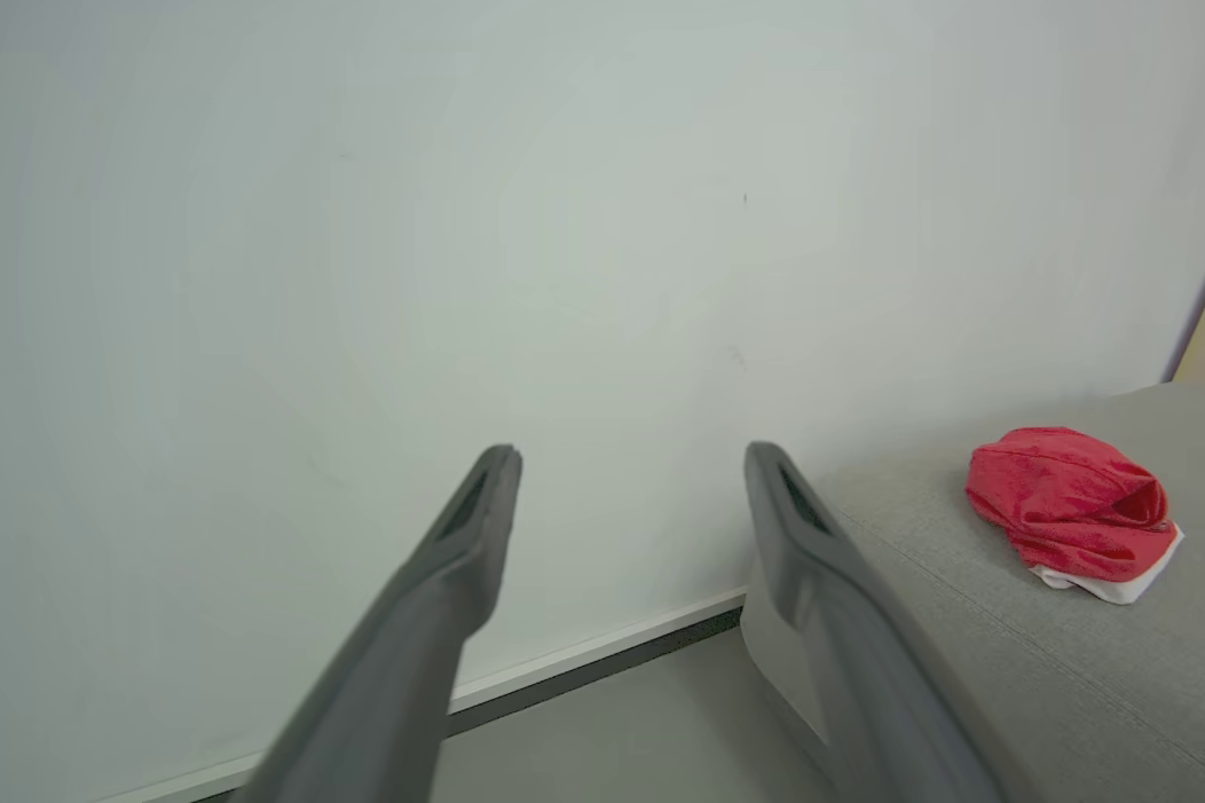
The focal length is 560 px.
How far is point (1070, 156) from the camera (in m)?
0.770
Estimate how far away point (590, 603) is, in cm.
67.9
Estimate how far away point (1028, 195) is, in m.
0.765
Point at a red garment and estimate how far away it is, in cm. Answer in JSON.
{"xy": [1070, 512], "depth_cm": 43.2}
